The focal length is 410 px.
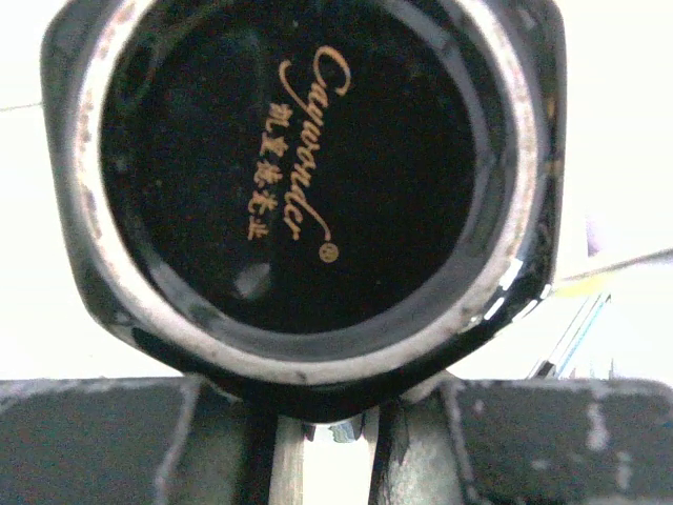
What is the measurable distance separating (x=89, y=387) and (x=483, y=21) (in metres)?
0.075

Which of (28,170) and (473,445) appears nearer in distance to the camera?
(473,445)

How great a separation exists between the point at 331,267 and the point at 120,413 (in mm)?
54

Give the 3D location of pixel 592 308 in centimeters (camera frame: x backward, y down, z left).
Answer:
(-62.4, 8.5, -38.9)

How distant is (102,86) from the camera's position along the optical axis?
0.065 metres

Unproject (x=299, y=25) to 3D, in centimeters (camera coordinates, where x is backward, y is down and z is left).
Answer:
(-7.7, -4.3, 0.8)

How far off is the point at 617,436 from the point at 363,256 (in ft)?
0.185

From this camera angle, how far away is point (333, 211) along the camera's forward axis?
0.084m

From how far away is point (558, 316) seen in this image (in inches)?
21.54

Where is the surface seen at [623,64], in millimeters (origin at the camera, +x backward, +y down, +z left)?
(-465, -217, -326)

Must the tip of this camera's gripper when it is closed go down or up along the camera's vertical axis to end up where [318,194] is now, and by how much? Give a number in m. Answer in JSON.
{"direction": "up", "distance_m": 0.031}

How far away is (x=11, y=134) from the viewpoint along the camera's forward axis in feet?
0.521

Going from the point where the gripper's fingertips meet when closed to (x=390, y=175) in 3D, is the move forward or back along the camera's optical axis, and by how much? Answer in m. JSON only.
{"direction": "back", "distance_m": 0.066}

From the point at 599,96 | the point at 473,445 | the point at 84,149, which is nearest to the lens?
the point at 473,445

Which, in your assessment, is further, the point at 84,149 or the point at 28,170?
the point at 28,170

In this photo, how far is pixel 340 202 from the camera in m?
0.084

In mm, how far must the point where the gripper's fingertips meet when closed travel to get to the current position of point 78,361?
127

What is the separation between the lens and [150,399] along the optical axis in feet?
0.110

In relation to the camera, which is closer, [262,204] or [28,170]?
[262,204]

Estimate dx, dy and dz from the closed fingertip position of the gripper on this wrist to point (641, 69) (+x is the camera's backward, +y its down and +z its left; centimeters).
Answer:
(-30.8, -22.6, -34.4)

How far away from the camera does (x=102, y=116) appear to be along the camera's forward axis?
0.217ft

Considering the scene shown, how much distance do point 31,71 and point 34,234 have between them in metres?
0.065

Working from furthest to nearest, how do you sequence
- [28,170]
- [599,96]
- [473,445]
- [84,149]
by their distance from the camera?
[599,96]
[28,170]
[84,149]
[473,445]

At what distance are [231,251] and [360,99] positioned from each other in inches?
1.56

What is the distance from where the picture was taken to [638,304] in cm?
63.2

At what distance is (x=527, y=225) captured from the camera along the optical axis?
71 mm

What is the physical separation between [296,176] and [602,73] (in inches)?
21.49
